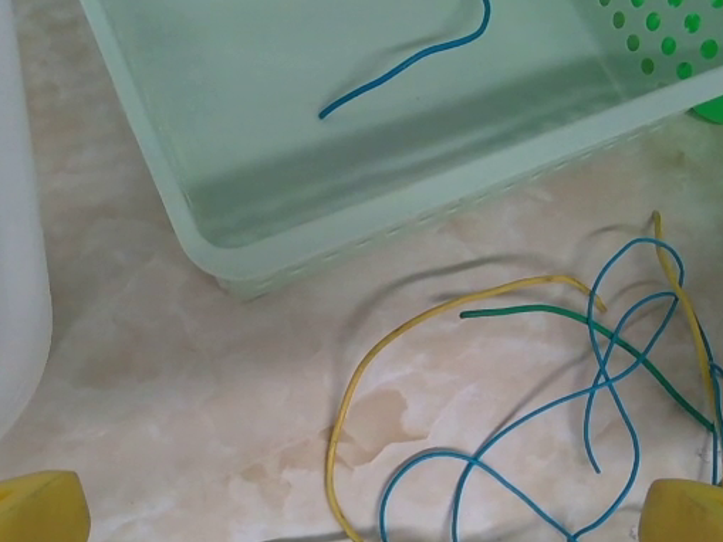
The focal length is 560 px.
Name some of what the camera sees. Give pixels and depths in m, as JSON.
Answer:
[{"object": "table", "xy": [272, 424], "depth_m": 0.233}]

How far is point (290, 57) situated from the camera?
0.284m

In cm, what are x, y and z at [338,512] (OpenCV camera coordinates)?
(-0.9, 10.0, 22.4)

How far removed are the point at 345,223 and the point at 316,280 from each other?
0.083 meters

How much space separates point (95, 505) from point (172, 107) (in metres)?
0.178

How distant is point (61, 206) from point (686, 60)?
296mm

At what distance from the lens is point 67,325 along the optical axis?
23.3 centimetres

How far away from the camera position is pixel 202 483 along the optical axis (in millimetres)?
222

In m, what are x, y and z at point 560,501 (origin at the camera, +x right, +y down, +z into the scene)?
(0.087, 0.101, 0.239)

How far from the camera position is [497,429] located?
24.5cm

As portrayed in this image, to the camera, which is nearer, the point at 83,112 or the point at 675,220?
the point at 83,112

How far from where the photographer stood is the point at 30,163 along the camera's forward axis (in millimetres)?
145

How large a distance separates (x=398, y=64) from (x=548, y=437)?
7.76 inches

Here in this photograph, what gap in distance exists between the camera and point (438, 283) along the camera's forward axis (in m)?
0.262

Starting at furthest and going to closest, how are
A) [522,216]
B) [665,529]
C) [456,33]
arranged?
[456,33] > [522,216] > [665,529]

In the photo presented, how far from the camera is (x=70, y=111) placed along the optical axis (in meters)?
0.261

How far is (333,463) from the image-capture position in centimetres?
23.1

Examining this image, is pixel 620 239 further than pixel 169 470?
Yes
